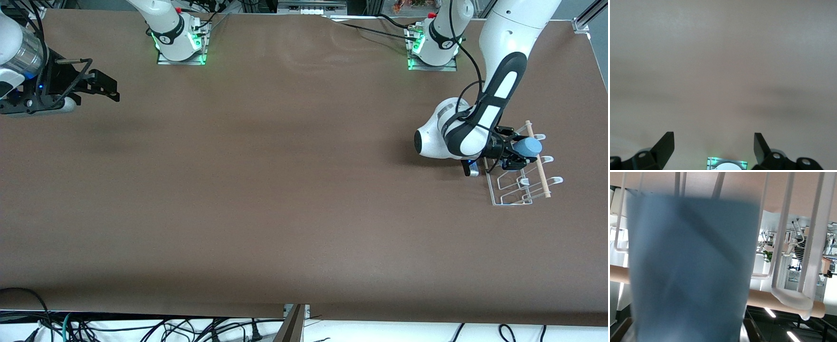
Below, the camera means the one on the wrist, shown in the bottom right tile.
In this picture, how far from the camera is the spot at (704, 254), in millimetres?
About 94 mm.
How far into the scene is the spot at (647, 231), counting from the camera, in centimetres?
About 9.0 cm.
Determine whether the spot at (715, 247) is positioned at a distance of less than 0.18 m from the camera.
Yes.
